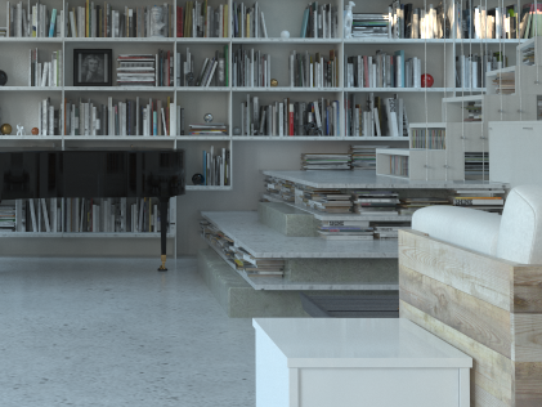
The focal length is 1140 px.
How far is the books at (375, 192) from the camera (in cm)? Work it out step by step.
Endpoints: (353, 192), (398, 192)
True span ≈ 25.8 cm
Span in pixels = 398 - 353 = 45 px
Depth = focal length · true span / span in pixels = 1140 · 25.8 / 45 = 653.6 cm
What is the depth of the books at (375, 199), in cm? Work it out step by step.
Endpoints: (355, 199), (399, 199)
True span ≈ 25.1 cm
Span in pixels = 399 - 355 = 44 px
Depth = focal length · true span / span in pixels = 1140 · 25.1 / 44 = 650.3 cm
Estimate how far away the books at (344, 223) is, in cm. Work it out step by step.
Endpoints: (319, 223), (369, 223)
True span ≈ 28.3 cm
Span in pixels = 369 - 319 = 50 px
Depth = focal length · true span / span in pixels = 1140 · 28.3 / 50 = 645.2 cm
